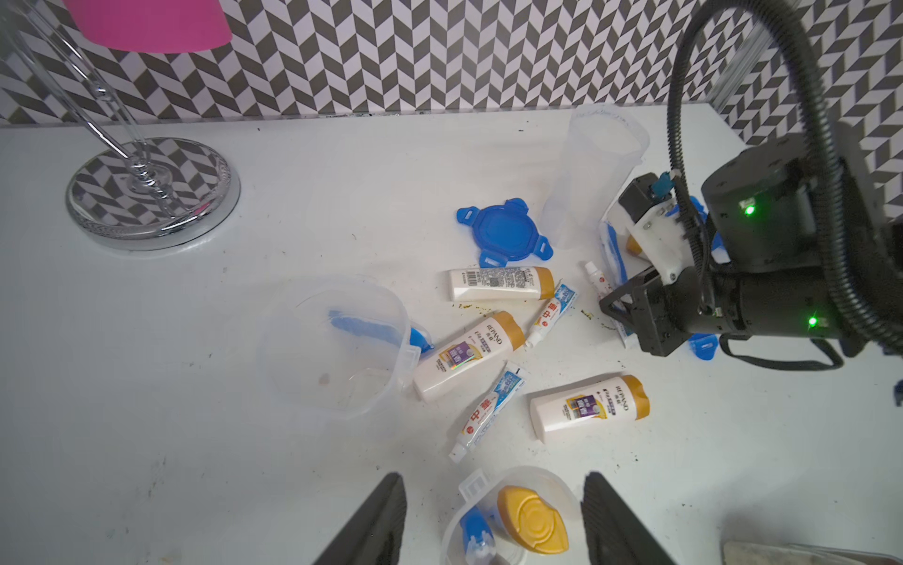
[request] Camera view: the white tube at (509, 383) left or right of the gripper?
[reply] right
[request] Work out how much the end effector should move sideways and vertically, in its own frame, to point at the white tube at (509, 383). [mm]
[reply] right 30 mm, down 120 mm
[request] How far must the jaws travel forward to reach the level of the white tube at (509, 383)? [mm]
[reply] 183 mm
